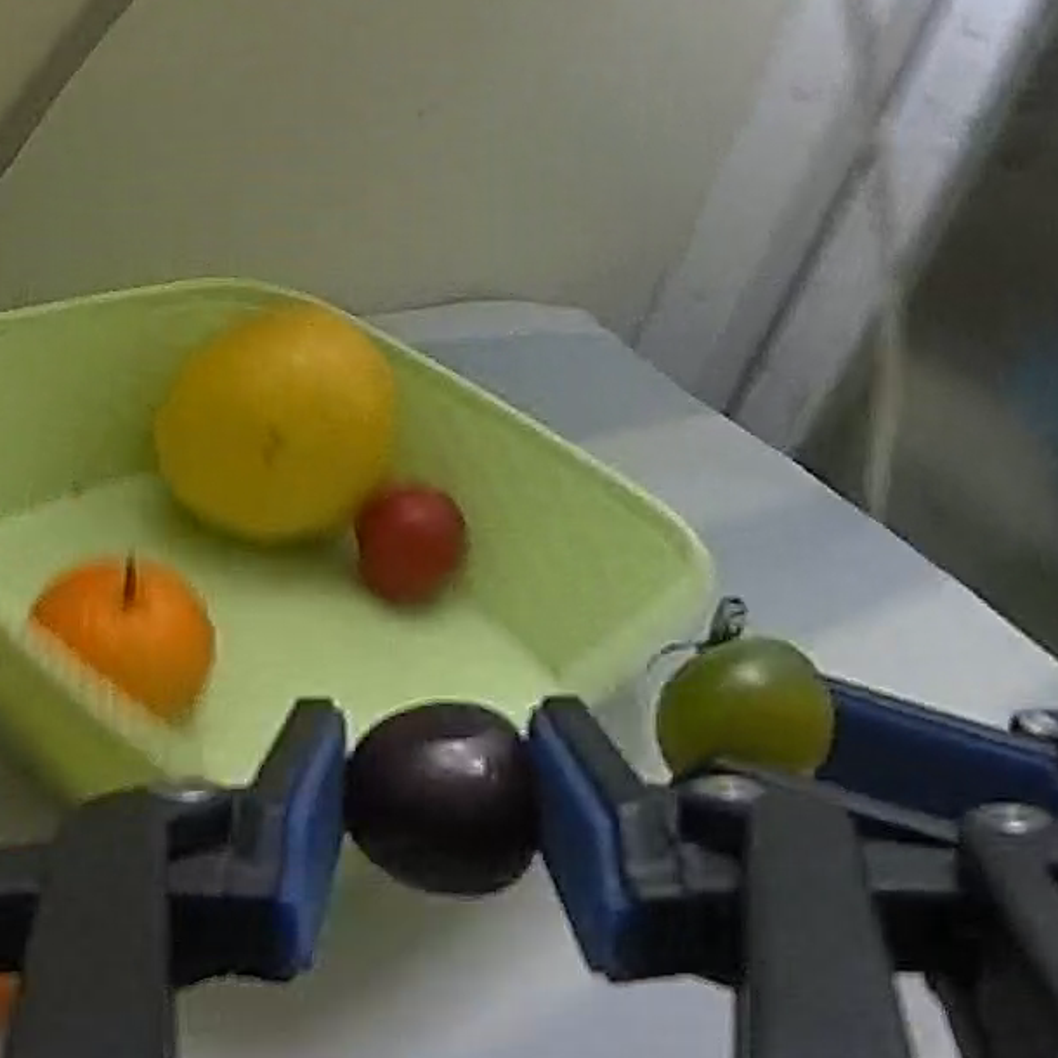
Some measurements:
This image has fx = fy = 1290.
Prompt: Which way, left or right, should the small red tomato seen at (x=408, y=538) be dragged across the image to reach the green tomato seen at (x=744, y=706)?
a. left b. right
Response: b.

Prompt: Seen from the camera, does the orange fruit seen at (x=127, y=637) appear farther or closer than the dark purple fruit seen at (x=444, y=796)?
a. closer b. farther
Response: b.

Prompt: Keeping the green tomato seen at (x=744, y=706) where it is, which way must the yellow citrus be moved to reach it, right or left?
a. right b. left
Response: a.

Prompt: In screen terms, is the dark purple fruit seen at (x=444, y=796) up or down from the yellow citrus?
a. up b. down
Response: b.

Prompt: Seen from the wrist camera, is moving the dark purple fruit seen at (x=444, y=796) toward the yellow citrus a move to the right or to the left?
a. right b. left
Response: b.

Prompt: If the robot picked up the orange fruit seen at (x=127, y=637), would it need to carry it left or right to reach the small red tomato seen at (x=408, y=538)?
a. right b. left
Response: a.

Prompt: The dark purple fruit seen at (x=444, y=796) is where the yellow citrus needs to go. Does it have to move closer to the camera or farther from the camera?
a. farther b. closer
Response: b.

